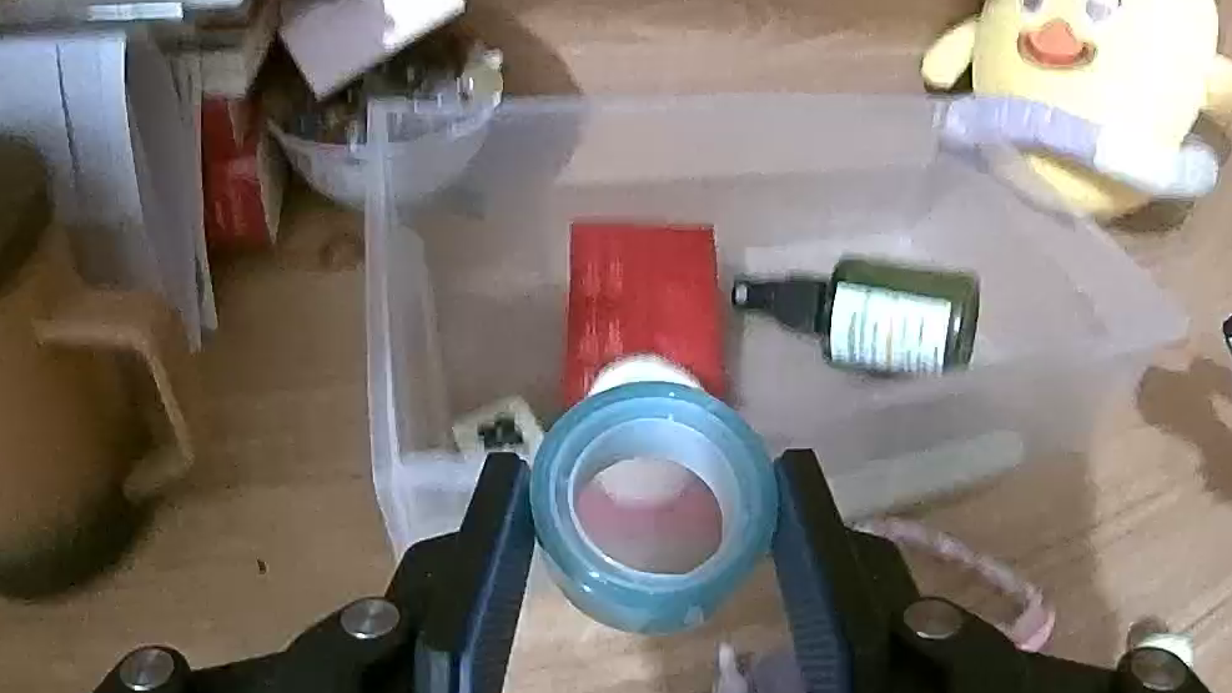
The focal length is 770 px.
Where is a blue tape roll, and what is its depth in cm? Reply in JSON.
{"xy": [650, 417], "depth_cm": 12.1}
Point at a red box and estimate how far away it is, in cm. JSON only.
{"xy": [643, 281], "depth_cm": 27.9}
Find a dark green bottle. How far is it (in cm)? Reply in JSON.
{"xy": [879, 315], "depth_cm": 25.9}
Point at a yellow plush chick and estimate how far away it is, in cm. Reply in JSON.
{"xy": [1087, 45], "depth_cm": 34.2}
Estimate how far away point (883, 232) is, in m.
0.371
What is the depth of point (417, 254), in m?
0.292
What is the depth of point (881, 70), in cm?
46.5
